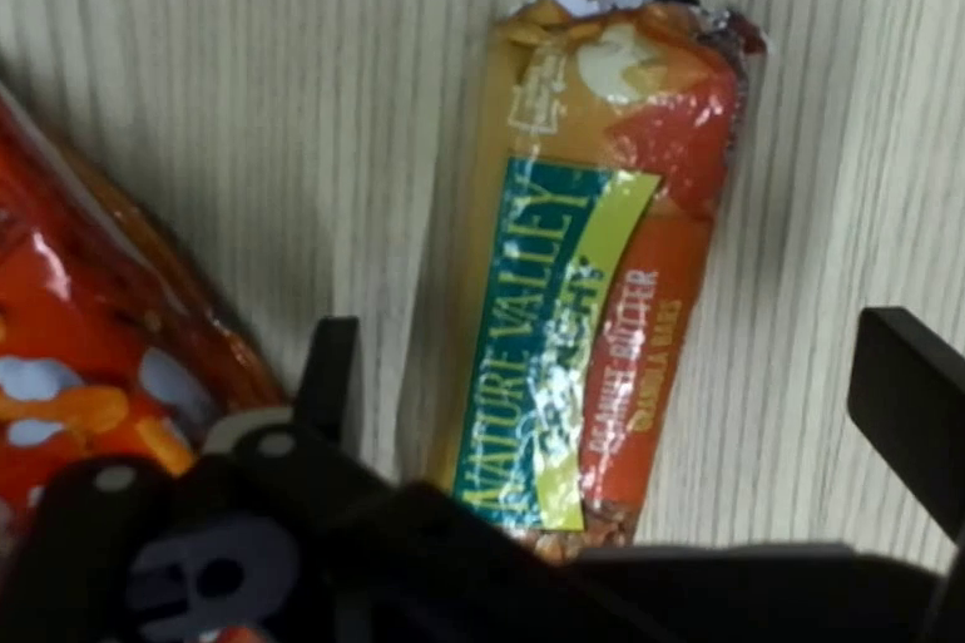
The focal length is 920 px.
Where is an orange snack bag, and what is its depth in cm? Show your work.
Pixel: (613, 89)
Opposite edges: (463, 237), (696, 298)
Size in the image = √((696 − 463)² + (298 − 237)²) = 241 px
Physical size ≈ 4.1 cm
Depth = focal length × physical size / size in the image = 920 × 4.1 / 241 = 15.7 cm
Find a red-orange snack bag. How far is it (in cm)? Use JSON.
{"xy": [1, 342], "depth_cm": 13.3}
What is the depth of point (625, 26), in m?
0.144
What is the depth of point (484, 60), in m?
0.165
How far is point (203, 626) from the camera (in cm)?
11.6
